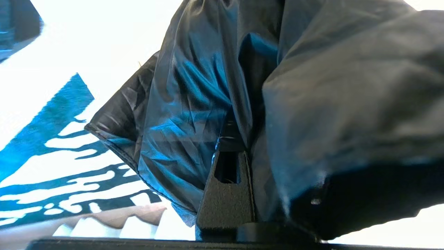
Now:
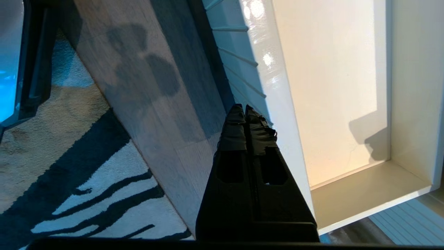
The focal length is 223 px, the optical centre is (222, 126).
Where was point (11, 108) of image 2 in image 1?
out of view
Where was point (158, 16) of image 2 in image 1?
out of view
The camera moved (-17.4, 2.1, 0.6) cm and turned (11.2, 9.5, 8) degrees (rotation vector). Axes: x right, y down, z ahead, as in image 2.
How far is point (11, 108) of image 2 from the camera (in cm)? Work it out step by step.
Same point in image 1: out of view, so can't triangulate
Depth ≈ 27.7 cm
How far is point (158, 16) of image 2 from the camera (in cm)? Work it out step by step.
Same point in image 1: out of view, so can't triangulate
Depth ≈ 48.9 cm
